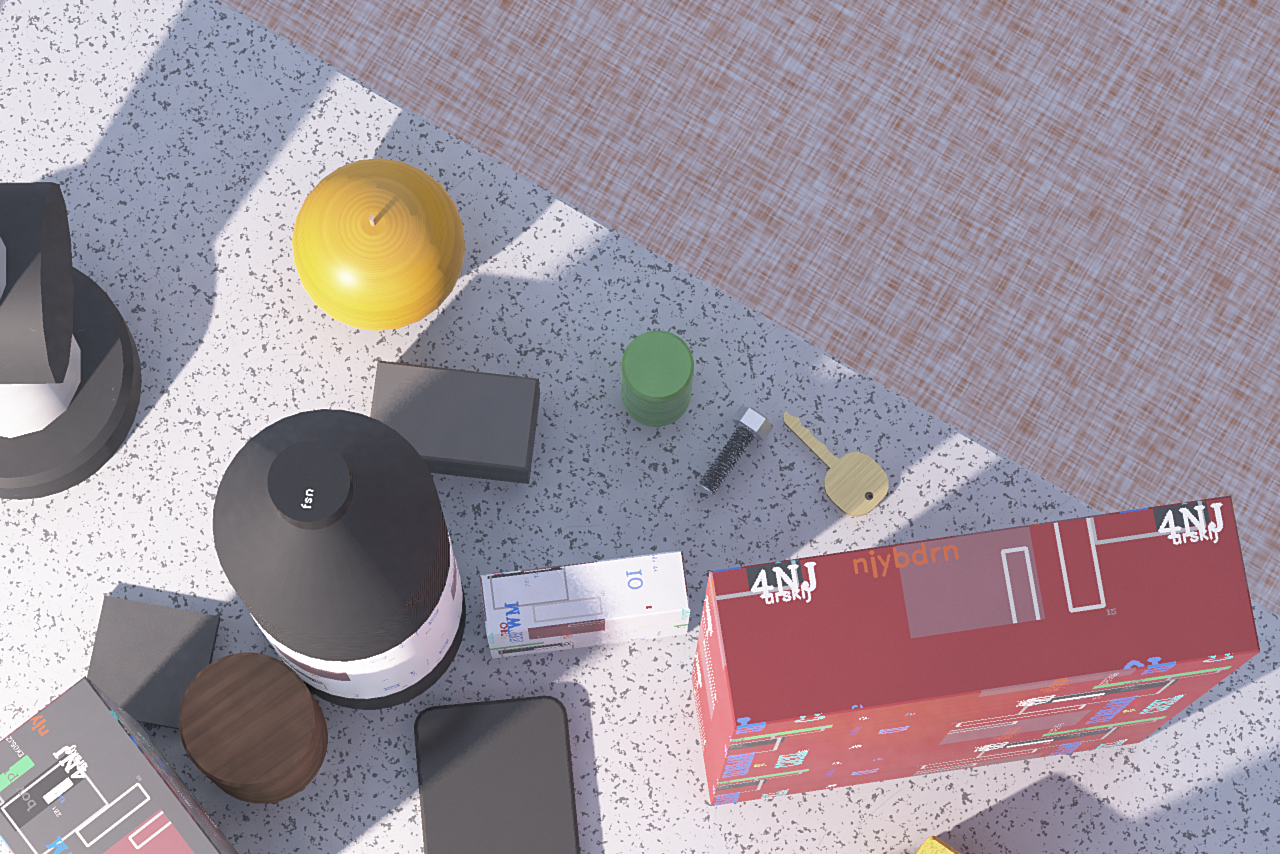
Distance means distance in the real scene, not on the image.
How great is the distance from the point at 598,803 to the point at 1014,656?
0.328 metres

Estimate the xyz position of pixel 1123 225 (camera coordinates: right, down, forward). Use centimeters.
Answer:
(34.2, -14.2, 237.6)

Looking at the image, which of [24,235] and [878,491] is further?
[878,491]

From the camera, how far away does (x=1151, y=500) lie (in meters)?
2.335

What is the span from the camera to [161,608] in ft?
4.971

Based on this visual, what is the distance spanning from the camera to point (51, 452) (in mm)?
1500

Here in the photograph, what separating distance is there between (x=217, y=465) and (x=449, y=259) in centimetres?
14.6

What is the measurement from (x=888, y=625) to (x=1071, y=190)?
1.196 metres

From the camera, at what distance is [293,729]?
1437mm

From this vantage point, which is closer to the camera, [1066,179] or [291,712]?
[291,712]

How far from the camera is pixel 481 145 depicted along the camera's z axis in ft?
7.823

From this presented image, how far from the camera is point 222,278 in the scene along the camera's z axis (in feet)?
5.097

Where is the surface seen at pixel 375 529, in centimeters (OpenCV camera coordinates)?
(-9.9, 3.8, 125.5)

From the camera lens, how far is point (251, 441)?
4.255ft

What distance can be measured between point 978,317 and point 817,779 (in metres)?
0.948

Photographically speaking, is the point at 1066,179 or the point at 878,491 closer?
the point at 878,491

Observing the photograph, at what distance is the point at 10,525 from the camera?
1529 mm
